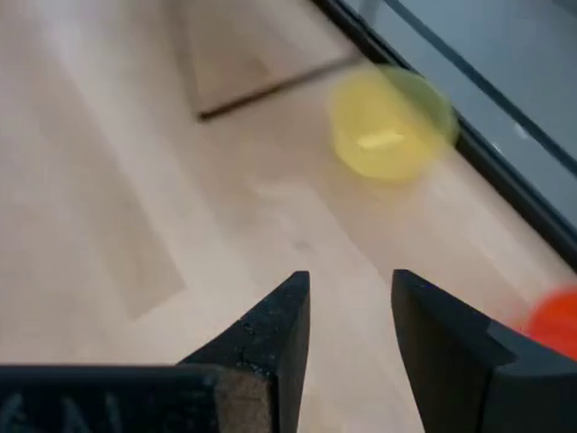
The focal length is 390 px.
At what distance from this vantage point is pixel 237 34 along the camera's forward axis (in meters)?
0.475

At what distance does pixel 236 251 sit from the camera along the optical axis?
344 millimetres

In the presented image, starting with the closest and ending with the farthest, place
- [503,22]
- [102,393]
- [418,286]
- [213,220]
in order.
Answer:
[102,393] < [418,286] < [213,220] < [503,22]

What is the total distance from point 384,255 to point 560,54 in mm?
2127

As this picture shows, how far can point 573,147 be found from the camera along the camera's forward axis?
156.7cm

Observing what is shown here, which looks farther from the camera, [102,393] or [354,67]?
[354,67]

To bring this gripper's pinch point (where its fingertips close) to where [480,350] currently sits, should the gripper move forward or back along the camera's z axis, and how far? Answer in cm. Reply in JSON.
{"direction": "back", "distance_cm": 4.7}

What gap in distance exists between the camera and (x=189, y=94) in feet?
1.395

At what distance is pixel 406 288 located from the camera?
9.0 cm

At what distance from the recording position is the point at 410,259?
0.350 metres

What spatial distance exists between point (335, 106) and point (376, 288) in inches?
7.27

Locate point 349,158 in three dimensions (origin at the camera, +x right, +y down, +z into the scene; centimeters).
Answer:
(6.1, -5.8, 38.9)

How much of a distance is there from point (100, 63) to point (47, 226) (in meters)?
0.200

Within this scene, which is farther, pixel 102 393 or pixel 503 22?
pixel 503 22

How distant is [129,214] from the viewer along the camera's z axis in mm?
354

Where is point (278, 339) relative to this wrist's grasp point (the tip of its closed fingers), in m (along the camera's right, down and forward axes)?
(-0.018, 0.002, -0.042)

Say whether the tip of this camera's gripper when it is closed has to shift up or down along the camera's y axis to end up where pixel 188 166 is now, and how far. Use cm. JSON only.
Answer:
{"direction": "up", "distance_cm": 6.7}

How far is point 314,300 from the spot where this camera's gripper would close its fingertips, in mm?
225

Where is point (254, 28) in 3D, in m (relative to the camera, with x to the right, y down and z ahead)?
(-0.041, -0.231, 0.482)

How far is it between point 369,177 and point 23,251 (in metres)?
0.308

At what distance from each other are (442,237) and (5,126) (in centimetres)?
43.2

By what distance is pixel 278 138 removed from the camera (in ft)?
1.329

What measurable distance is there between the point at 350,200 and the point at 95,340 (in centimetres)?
24.5

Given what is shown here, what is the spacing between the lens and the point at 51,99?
40.9cm

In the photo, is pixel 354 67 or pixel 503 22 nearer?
pixel 354 67

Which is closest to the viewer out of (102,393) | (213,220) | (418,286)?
(102,393)

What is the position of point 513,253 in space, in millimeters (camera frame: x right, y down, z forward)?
(214, 35, 357)
